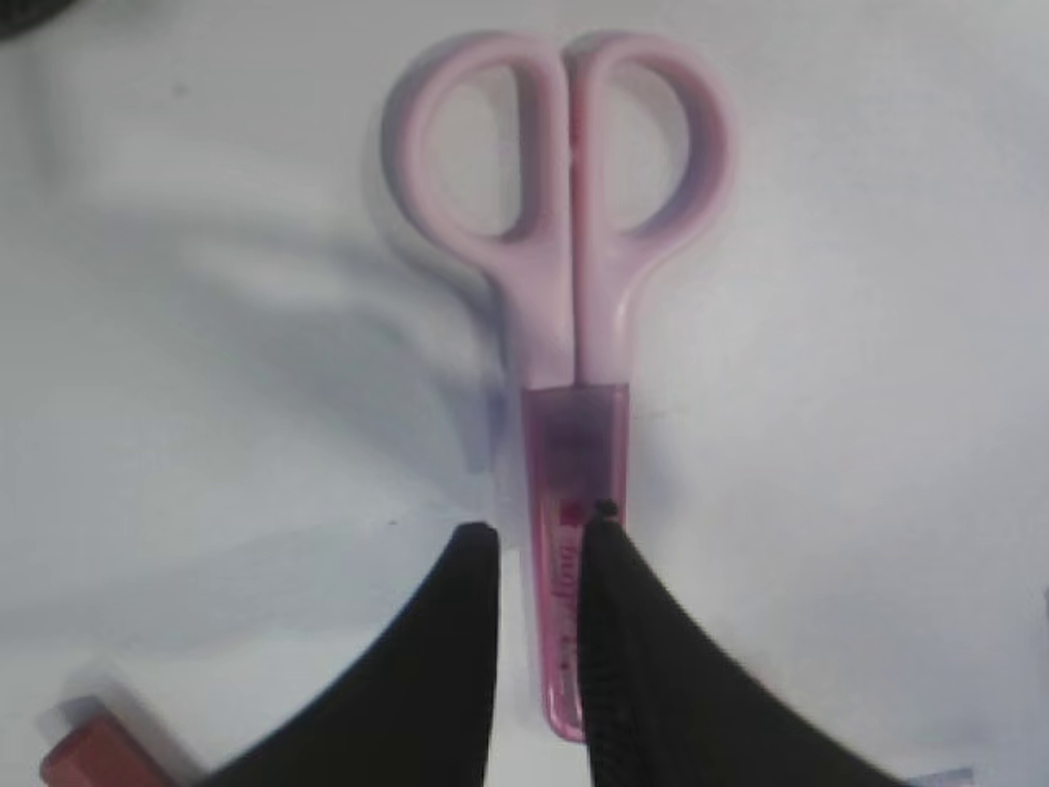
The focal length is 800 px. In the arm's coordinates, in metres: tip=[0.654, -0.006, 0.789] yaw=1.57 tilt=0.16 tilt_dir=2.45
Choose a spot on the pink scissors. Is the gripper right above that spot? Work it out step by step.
Pink scissors: pixel (569, 271)
Spot straight below the gripper: (529, 527)
Gap right in the picture ≈ 0.007 m
Gap up in the picture ≈ 0.043 m
Picture right, in the arm's axes = (cos(yaw), sin(yaw)) = (cos(1.57), sin(1.57)) = (0.001, 1.000)
Picture up, in the arm's axes = (-sin(yaw), cos(yaw)) = (-1.000, 0.001)
Move = gap right × picture right + gap up × picture up = 0.007 × (0.001, 1.000) + 0.043 × (-1.000, 0.001) = (-0.043, 0.007) m
New position = tip + move = (0.654, -0.006) + (-0.043, 0.007) = (0.611, 0.001) m
Distance to move = √((-0.043)² + 0.007²) = 0.044 m
Lined up (within 0.02 m)? 0.044 ≥ 0.02, so no
